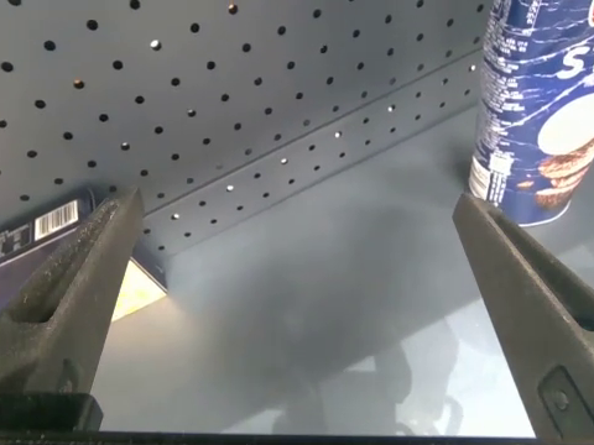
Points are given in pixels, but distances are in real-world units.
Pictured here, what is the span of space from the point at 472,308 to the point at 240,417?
0.540ft

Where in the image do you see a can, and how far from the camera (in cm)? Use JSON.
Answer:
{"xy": [545, 118], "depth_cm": 23.1}

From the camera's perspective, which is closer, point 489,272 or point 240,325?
point 489,272

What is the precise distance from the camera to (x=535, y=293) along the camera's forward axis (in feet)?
0.287

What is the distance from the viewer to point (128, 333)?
307mm

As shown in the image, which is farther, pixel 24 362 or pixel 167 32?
pixel 167 32

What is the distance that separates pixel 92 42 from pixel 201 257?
18.1 centimetres

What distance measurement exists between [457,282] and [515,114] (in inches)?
4.46

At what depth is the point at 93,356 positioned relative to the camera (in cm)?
8.9

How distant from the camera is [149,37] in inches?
8.86

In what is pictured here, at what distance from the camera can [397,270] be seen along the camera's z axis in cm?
29.8

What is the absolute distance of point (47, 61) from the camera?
0.690ft

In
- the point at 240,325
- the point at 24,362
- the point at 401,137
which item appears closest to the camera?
the point at 24,362

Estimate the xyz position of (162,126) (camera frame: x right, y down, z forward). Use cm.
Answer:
(-8.8, -6.3, 26.5)

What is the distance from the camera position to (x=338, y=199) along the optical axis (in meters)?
0.347

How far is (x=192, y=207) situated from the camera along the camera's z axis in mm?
321

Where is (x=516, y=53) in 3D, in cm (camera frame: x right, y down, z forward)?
(10.7, -8.3, 20.9)

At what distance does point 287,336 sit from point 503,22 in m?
0.219
